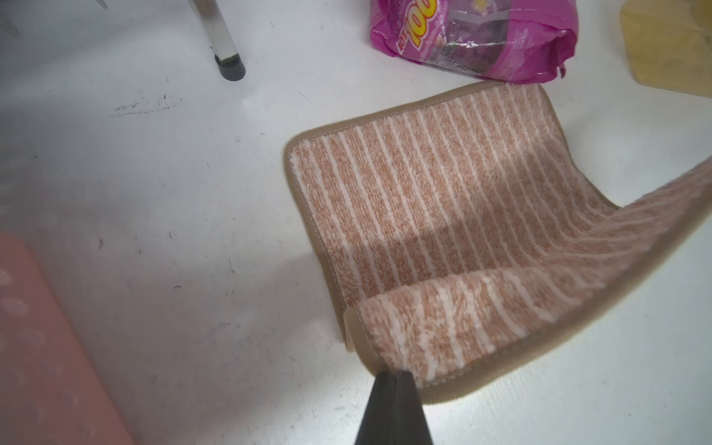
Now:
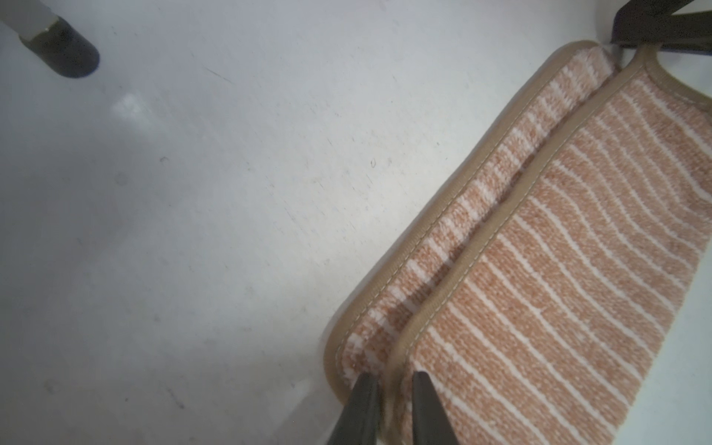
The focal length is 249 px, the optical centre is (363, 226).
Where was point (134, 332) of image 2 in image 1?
[220, 221]
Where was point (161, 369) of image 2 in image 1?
[227, 246]
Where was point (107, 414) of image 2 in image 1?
[194, 259]
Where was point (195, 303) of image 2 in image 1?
[256, 217]
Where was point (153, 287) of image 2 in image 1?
[236, 200]
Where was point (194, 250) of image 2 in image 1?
[263, 188]
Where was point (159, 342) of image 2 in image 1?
[231, 231]
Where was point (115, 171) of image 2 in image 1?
[235, 133]
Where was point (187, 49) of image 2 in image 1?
[291, 79]
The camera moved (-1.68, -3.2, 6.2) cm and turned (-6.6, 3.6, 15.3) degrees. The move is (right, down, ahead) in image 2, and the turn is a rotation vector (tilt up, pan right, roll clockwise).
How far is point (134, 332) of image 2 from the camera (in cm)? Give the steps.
Match in image 1: (220, 221)
Lens distortion: small, but non-square pixels can throw off triangulation
Depth ≈ 9.2 cm
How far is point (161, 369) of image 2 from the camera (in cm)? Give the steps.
Match in image 1: (227, 246)
Lens distortion: small, but non-square pixels can throw off triangulation
Depth ≈ 9.2 cm
